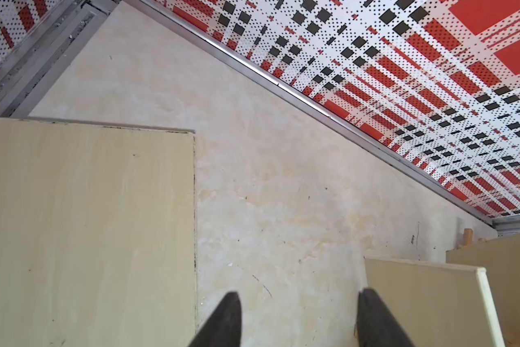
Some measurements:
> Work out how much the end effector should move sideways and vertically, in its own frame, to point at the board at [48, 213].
left by 30.9 cm, down by 13.0 cm
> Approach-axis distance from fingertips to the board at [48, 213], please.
approx. 20.8 cm
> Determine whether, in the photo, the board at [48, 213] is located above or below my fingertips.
above
